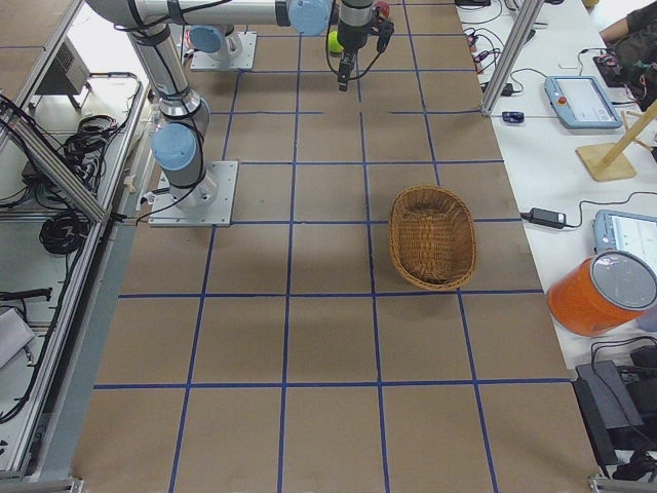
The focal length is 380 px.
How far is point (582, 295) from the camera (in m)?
0.96
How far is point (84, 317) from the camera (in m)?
1.87
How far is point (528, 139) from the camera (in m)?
1.45
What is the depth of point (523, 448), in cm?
87.2
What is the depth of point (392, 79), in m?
1.51
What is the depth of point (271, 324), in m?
1.02
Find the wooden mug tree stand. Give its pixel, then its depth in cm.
(606, 162), 137.0 cm
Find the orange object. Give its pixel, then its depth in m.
(605, 292), 0.919 m
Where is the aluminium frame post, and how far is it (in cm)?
(524, 25), 110.8 cm
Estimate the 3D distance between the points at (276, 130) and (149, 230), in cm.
56.1
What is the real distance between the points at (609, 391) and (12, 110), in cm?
211.1
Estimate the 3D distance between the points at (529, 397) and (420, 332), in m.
0.29
